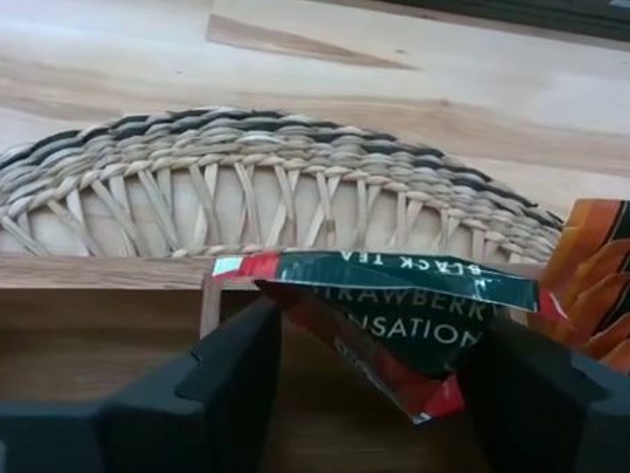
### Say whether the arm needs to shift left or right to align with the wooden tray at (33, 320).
left

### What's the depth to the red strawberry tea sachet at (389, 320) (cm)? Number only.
8.0

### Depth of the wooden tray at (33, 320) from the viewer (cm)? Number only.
12.0

